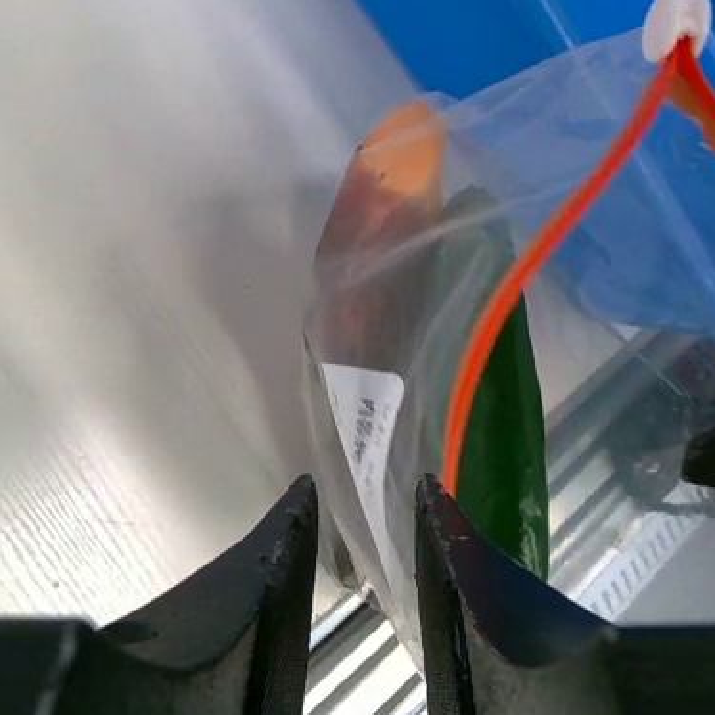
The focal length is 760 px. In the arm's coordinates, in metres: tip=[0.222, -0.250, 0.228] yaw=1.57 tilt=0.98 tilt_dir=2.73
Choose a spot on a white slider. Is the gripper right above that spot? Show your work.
White slider: pixel (679, 16)
Where the gripper would land: (112, 423)
Gap right in the picture ≈ 0.071 m
Gap up in the picture ≈ 0.098 m
Picture right, in the arm's axes = (cos(yaw), sin(yaw)) = (cos(1.57), sin(1.57)) = (0.001, 1.000)
Picture up, in the arm's axes = (-sin(yaw), cos(yaw)) = (-1.000, 0.001)
Move = gap right * picture right + gap up * picture up = 0.071 * (0.001, 1.000) + 0.098 * (-1.000, 0.001) = (-0.098, 0.071) m
Goal = tip + move = (0.222, -0.250) + (-0.098, 0.071) = (0.124, -0.179) m
Length of the move = sqrt((-0.098)^2 + 0.071^2) = 0.121 m
Lined up (within 0.02 m)? 0.121 >= 0.02, so no
